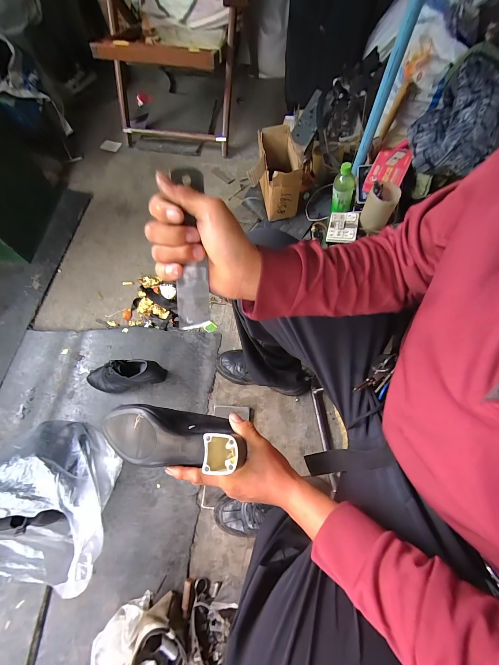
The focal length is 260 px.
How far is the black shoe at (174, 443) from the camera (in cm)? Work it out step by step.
Edges: (101, 428), (246, 449)
Physical span parallel to the image plane ≈ 20.9 cm
Span in pixels = √((246 − 101)² + (449 − 428)²) = 147 px
Depth = focal length × physical span ÷ span in pixels = 260 × 20.9 ÷ 147 = 37.0 cm
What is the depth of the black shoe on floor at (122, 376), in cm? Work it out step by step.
Edges: (86, 377), (167, 375)
Physical span parallel to the image plane ≈ 23.0 cm
Span in pixels = √((167 − 86)² + (377 − 375)²) = 81 px
Depth = focal length × physical span ÷ span in pixels = 260 × 23.0 ÷ 81 = 73.8 cm
